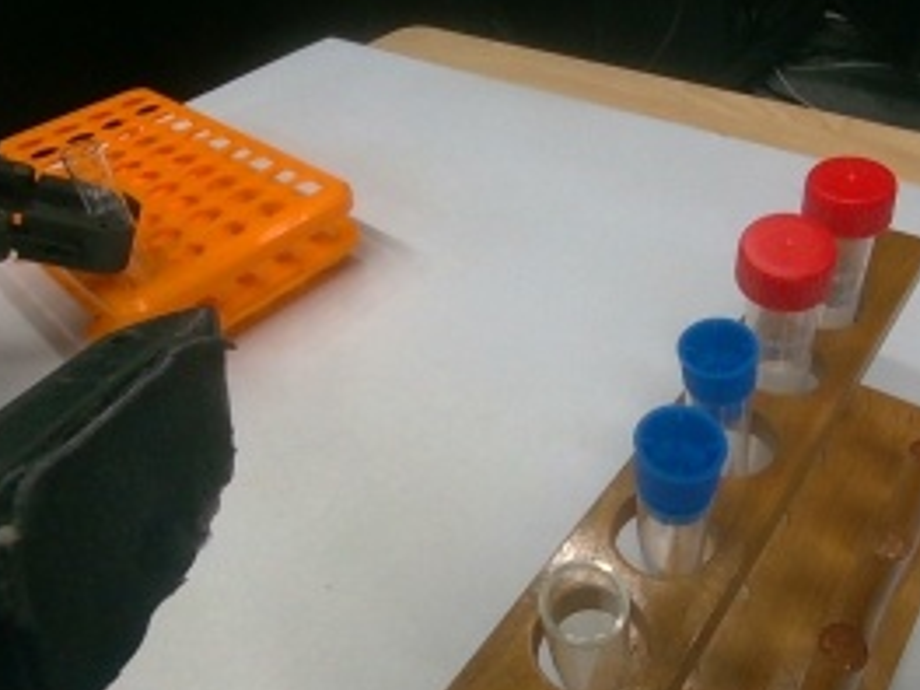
Input: For this image, determine the depth of the blue-capped tube seen at column 676, row 432. Round it. Write numbers in words.
Output: Five inches.
Input: From where this photo was taken, how far away is the orange rack seen at column 246, row 232? Round it. Write numbers in words.
Output: Fourteen inches.
Input: What is the depth value of the wooden stand seen at column 771, row 635? Round it. Write numbers in words.
Output: Eight inches.
